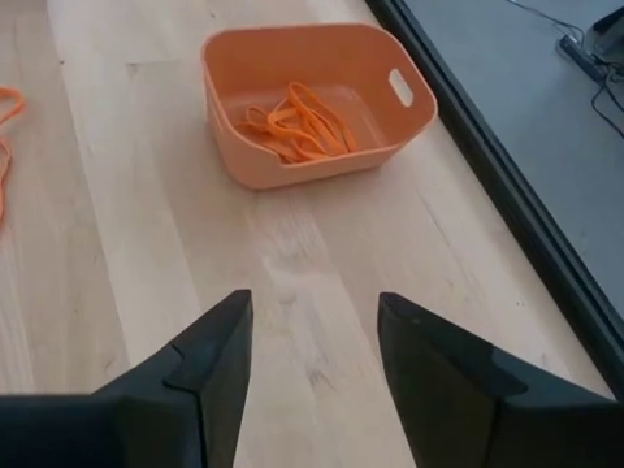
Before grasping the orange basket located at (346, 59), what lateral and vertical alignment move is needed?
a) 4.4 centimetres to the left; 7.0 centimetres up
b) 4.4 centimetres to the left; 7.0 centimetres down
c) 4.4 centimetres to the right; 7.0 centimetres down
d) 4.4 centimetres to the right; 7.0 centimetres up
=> d
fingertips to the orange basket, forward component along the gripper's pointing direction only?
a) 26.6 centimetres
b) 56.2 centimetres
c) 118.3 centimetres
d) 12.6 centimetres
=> a
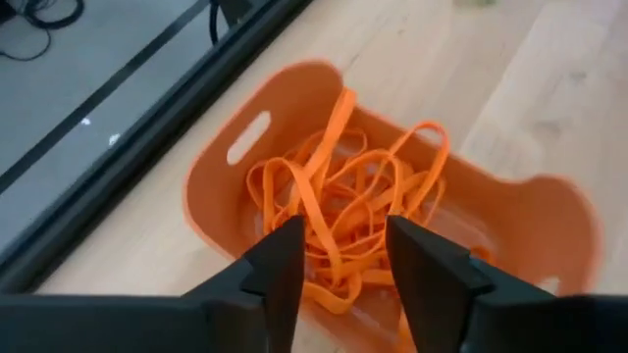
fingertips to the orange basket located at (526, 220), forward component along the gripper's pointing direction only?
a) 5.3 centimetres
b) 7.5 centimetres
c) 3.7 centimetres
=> c
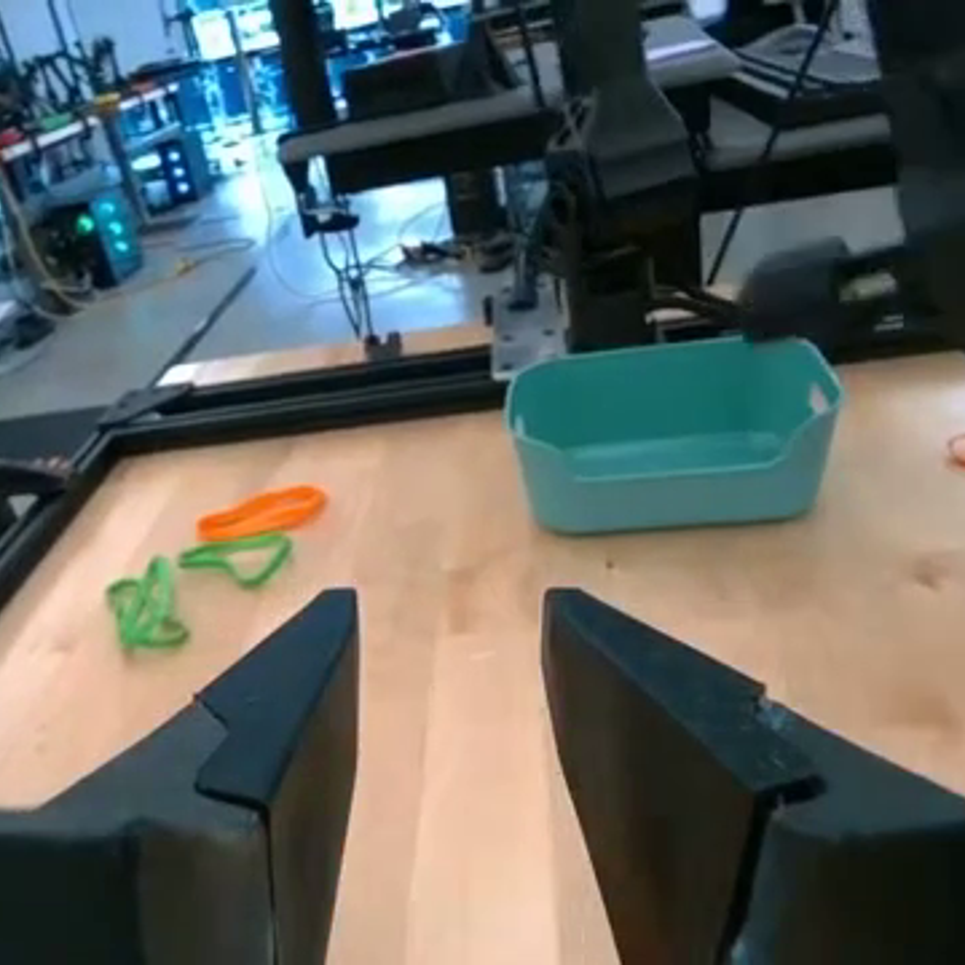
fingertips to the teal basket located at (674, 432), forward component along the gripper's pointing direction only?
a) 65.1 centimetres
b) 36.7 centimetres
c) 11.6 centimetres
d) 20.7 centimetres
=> b
